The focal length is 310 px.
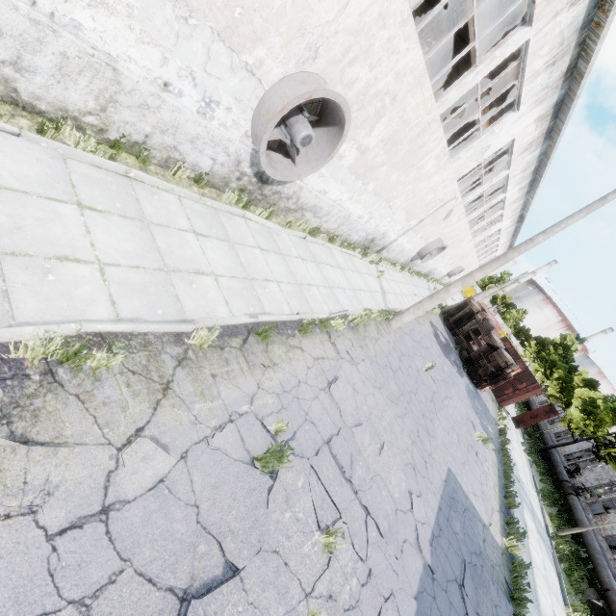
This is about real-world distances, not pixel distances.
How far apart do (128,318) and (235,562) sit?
10.3 ft

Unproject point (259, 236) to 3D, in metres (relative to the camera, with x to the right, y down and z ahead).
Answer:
(-1.29, -1.91, 8.19)

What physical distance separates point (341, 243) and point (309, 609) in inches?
456

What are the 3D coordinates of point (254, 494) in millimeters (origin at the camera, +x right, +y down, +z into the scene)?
(-687, 2394, 3959)

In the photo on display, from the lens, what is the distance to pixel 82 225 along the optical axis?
13.9ft

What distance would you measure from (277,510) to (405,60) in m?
9.15

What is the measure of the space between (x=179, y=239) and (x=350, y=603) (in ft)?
20.5

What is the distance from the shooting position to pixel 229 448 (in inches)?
161

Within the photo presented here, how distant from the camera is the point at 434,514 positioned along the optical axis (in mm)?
7301

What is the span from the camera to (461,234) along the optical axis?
23.8 metres

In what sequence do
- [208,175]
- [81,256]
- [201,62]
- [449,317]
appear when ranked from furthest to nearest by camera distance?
[449,317] → [208,175] → [201,62] → [81,256]

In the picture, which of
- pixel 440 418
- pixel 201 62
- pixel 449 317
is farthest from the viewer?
pixel 449 317

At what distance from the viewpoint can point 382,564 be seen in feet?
16.5

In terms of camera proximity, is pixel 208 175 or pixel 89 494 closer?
pixel 89 494

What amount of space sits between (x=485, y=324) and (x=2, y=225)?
82.1 ft

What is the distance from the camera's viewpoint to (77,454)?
2.84m

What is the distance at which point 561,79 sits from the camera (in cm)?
1075

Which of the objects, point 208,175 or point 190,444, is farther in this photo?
point 208,175

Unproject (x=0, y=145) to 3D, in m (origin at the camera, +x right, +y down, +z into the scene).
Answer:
(-3.91, -2.06, 3.91)

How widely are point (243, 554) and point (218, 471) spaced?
92cm

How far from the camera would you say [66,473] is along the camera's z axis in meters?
2.73

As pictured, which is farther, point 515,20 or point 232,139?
point 515,20

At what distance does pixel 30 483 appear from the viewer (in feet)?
8.25
